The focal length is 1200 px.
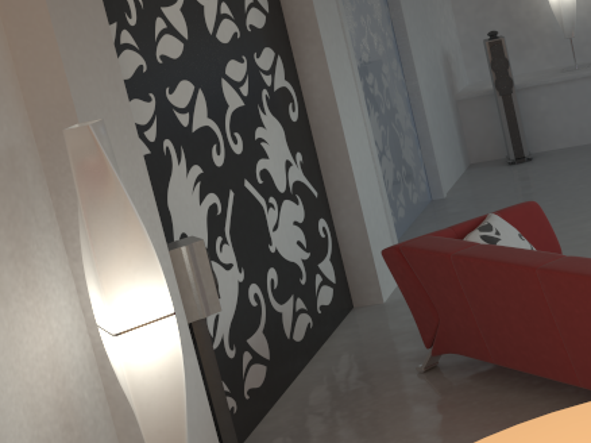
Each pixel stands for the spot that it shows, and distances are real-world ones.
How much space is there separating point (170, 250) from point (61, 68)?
3.21 feet

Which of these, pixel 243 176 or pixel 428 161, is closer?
pixel 243 176

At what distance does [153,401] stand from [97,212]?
0.71 meters

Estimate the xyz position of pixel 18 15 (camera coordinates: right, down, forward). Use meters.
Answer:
(-1.02, -0.76, 4.52)

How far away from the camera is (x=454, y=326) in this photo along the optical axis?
18.7 ft

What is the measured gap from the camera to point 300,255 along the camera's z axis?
6852 millimetres

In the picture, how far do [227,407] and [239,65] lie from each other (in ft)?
6.45

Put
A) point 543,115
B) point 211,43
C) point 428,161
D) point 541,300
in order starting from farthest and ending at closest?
point 543,115 → point 428,161 → point 211,43 → point 541,300

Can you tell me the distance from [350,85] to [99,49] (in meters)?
2.91

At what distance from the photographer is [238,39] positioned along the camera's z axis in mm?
6478

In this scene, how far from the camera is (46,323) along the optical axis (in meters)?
4.57

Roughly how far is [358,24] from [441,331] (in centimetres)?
350

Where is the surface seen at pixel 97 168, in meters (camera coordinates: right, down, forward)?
(-0.68, -0.19, 4.25)

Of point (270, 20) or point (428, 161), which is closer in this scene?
point (270, 20)

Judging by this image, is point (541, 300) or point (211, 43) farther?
point (211, 43)

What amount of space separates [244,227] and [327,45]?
59.1 inches

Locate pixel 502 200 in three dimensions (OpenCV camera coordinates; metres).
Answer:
(1.60, -0.16, 9.21)

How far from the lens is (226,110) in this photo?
6.22 m

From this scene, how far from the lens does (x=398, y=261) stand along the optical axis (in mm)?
5815

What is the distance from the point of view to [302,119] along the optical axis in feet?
23.6

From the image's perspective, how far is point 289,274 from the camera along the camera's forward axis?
21.9 feet

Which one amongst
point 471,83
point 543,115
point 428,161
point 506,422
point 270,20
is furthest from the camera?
point 471,83

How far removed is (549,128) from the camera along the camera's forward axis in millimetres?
10516
